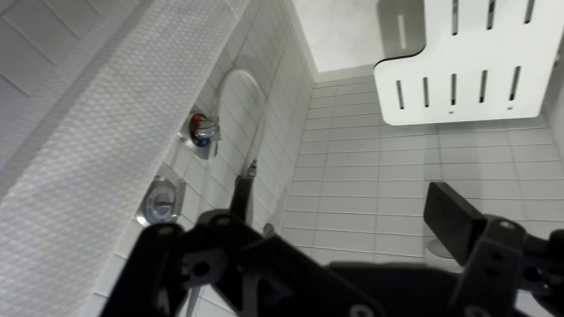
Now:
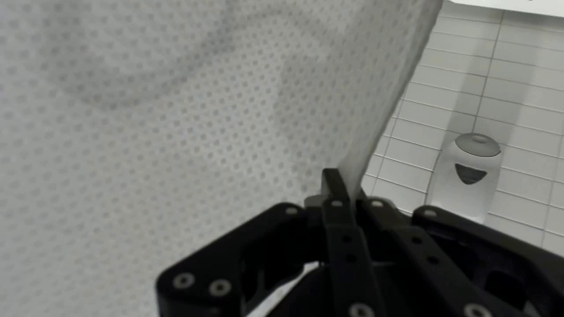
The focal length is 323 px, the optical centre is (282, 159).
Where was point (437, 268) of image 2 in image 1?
on the gripper
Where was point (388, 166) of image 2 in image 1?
hidden
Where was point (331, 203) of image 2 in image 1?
on the gripper
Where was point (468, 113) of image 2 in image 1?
hidden
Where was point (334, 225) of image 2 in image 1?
on the gripper
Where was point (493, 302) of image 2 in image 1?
on the gripper
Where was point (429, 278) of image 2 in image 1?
on the gripper
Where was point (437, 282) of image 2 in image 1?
on the gripper
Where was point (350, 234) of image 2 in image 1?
on the gripper
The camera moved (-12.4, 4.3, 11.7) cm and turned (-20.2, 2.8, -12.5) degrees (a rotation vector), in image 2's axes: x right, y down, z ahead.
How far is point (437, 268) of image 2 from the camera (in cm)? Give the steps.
Same point in image 1: it moves with the camera, so can't triangulate
Depth by eye ≈ 8.5 cm
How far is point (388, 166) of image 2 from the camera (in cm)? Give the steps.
Same point in image 1: hidden, so can't triangulate
Depth by eye ≈ 95.6 cm
